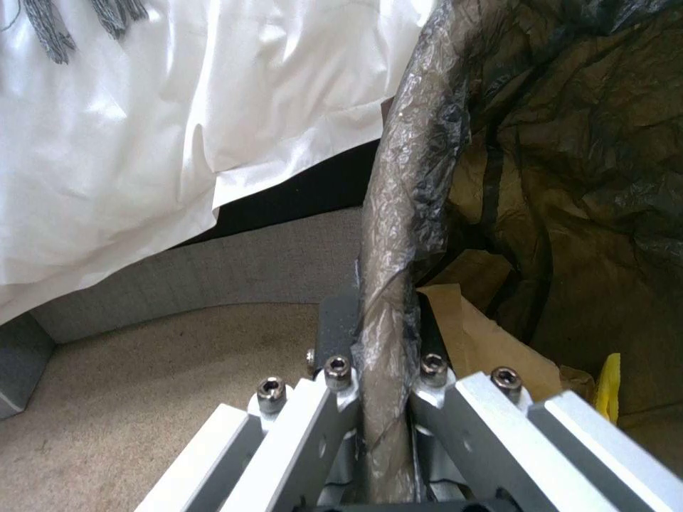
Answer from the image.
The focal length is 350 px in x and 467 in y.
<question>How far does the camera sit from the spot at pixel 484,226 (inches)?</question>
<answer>around 8.7 inches</answer>
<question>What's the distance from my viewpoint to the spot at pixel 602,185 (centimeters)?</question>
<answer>around 19.3 centimeters</answer>
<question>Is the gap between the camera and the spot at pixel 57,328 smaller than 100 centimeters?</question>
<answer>yes</answer>
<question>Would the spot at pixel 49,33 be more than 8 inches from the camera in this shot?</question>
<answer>yes</answer>
